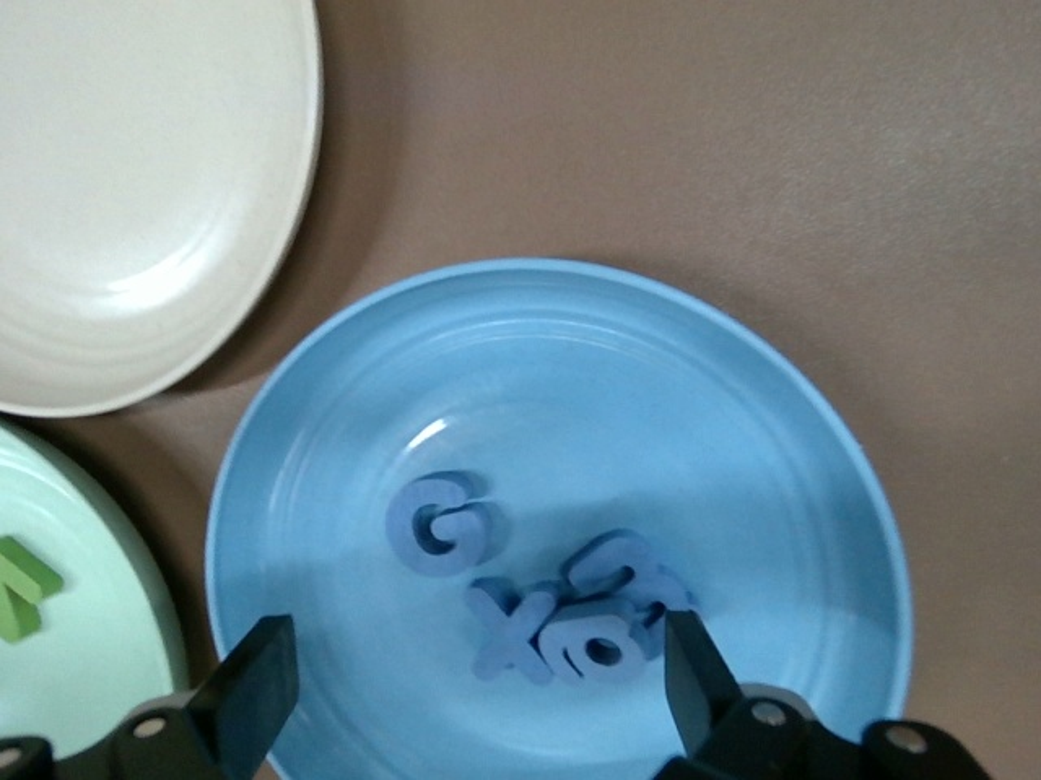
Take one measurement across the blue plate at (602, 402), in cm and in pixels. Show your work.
Physical span ~ 18.6 cm
Opposite edges: (210, 519), (892, 519)
Span in pixels = 892 - 210 = 682 px
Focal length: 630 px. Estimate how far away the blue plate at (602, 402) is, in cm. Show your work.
Depth = focal length * physical span / span in pixels = 630 * 18.6 / 682 = 17.2 cm
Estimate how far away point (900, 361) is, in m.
0.171
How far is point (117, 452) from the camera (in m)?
0.226
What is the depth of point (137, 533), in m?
0.218
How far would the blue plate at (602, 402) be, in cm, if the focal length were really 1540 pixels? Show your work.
Depth = focal length * physical span / span in pixels = 1540 * 18.6 / 682 = 42.0 cm
